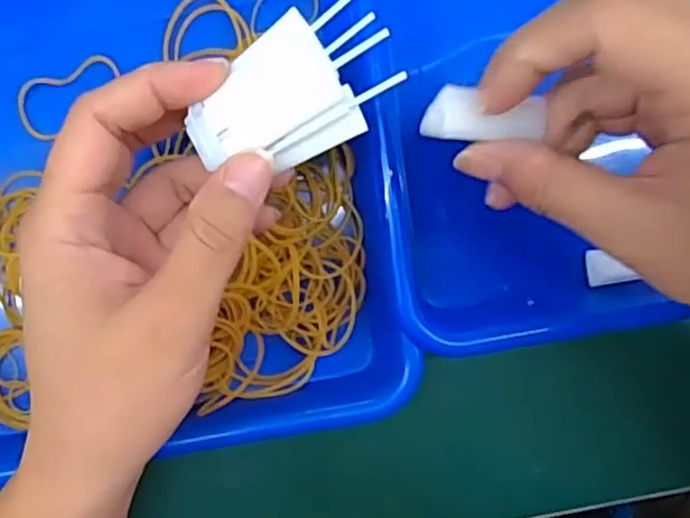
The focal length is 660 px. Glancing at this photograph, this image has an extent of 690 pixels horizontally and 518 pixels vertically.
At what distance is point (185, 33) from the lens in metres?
0.328

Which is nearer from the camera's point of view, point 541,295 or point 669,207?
point 669,207

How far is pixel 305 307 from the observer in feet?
1.083

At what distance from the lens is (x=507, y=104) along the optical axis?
0.248 m

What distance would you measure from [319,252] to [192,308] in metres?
0.123

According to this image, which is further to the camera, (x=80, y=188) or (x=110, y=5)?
(x=110, y=5)

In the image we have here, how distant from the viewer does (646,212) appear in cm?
24.6

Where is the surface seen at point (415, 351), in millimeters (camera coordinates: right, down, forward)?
(32, 46, 326)

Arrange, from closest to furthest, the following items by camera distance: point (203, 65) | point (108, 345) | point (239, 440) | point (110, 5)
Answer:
1. point (108, 345)
2. point (203, 65)
3. point (239, 440)
4. point (110, 5)

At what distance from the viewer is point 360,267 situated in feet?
1.106

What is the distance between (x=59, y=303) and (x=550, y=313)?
0.237 m

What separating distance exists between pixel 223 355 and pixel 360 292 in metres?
0.075

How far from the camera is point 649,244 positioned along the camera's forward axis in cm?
25.2

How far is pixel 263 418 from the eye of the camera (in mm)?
328

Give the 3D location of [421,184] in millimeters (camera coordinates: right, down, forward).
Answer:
(35, -36, 347)

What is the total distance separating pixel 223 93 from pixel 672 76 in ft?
0.454

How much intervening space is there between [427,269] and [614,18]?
0.151m

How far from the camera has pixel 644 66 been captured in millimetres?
217

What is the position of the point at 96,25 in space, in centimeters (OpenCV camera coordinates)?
(-14.3, -13.3, 37.3)

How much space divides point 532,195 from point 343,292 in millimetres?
108

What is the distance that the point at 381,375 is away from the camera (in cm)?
33.5

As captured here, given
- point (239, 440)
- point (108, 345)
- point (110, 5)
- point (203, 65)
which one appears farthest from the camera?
point (110, 5)

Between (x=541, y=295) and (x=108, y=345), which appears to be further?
(x=541, y=295)
